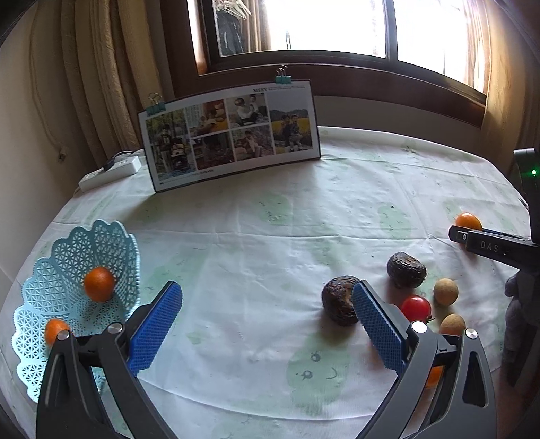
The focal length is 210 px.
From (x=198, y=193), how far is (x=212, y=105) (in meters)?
0.140

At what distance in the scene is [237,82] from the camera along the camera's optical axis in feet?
2.028

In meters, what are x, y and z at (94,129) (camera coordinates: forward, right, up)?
(0.552, -0.669, 0.351)

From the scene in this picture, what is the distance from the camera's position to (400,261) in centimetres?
15.8

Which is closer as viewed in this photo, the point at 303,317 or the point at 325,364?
the point at 325,364

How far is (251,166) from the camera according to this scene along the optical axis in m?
0.341

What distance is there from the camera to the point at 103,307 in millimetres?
160

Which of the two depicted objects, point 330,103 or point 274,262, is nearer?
point 274,262

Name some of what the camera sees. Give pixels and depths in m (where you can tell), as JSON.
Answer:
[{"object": "blue basket", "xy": [77, 301]}, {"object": "dark wrinkled fruit", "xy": [339, 305], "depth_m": 0.142}, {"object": "photo board", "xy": [229, 135], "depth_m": 0.315}]

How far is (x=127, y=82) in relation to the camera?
494mm

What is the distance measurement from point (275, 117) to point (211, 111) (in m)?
0.102

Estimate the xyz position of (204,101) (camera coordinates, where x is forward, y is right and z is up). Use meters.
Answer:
(0.285, -0.101, 0.185)

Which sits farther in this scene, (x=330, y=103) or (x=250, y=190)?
(x=330, y=103)

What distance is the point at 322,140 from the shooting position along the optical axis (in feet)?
1.338

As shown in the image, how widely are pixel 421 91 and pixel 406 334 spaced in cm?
84.6

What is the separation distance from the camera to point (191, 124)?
11.62 inches

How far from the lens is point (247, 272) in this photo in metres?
0.196

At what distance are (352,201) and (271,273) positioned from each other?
0.148m
